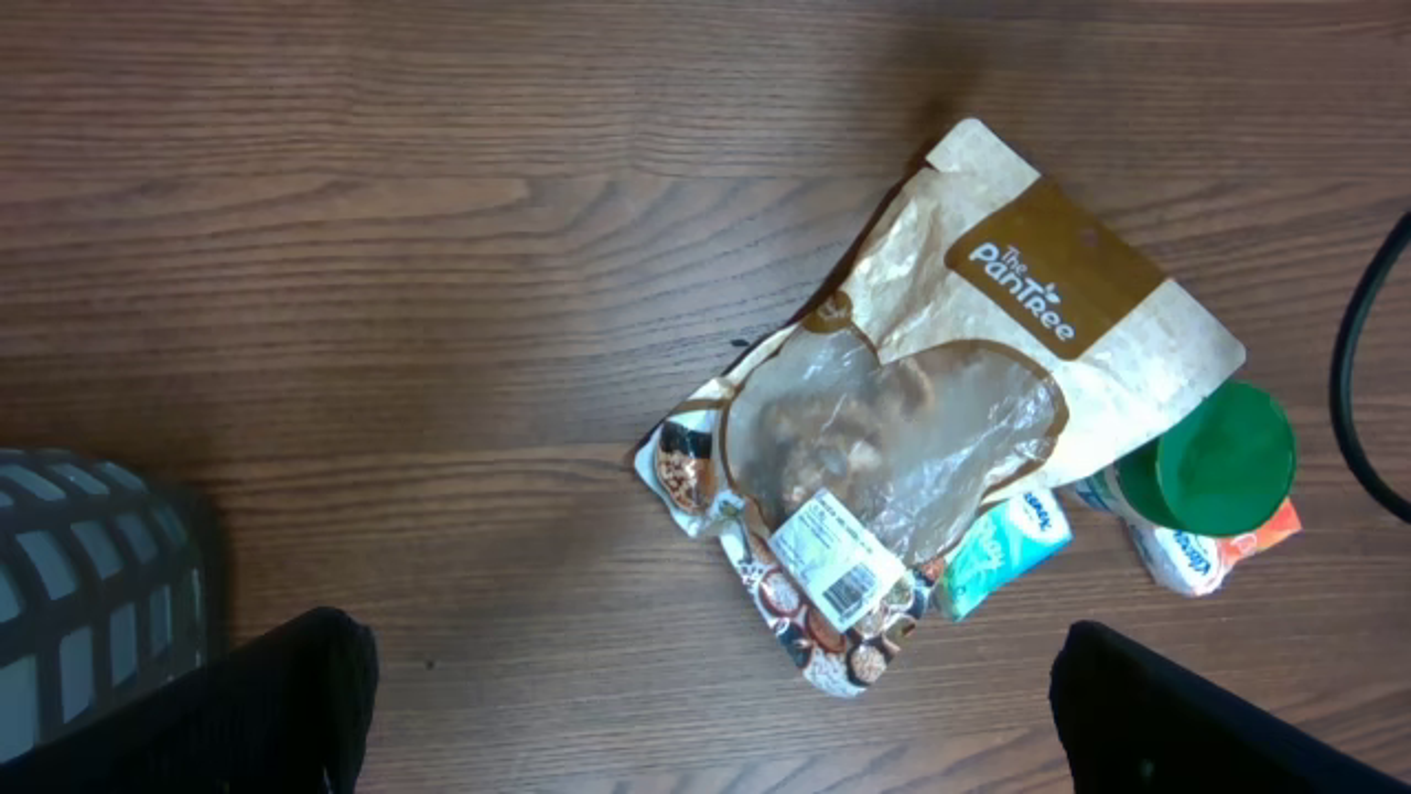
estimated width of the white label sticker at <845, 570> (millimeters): 48
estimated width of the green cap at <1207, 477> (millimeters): 68
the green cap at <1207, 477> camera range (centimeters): 28.8
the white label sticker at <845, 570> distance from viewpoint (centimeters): 29.2
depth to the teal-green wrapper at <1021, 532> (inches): 13.2
